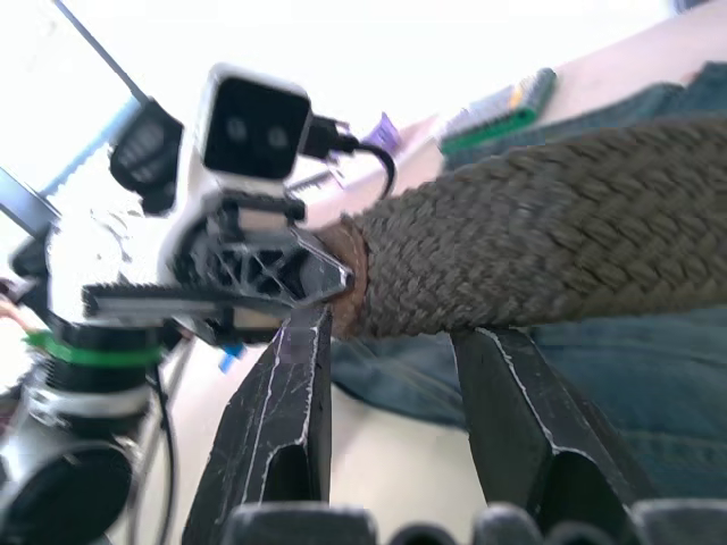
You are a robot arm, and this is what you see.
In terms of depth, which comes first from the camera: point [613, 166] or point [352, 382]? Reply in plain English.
I'd say point [613, 166].
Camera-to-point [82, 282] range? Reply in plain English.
Approximately 23.3 cm.
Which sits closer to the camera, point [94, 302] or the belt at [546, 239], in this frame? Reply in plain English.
Pretty sure it's the belt at [546, 239].
